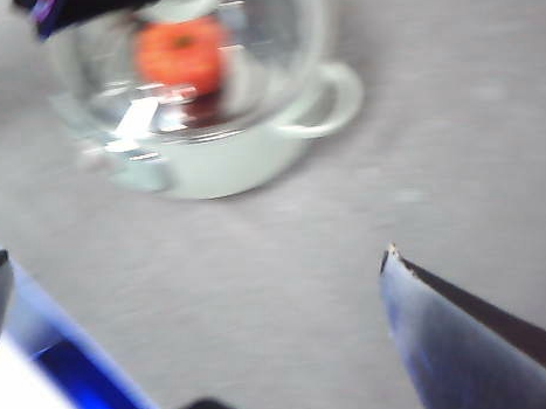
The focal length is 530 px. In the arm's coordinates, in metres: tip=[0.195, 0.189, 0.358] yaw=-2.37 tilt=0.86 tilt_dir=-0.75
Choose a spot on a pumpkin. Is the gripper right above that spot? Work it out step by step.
Pumpkin: at (180, 56)
Where the gripper would land: (216, 388)
Gap right in the image ≈ -0.027 m
Gap up in the image ≈ 0.256 m
Image right, in the arm's axes = (cos(yaw), sin(yaw)) = (cos(-2.37), sin(-2.37)) = (-0.717, -0.697)
Image up, in the arm's axes = (-sin(yaw), cos(yaw)) = (0.697, -0.717)
Move = gap right × image right + gap up × image up = -0.027 × (-0.717, -0.697) + 0.256 × (0.697, -0.717) = (0.198, -0.165) m
New position = tip + move = (0.195, 0.189) + (0.198, -0.165) = (0.393, 0.024) m
Length of the move = √(0.198² + (-0.165)²) = 0.258 m
Lined up (within 0.02 m)? 0.258 ≥ 0.02, so no
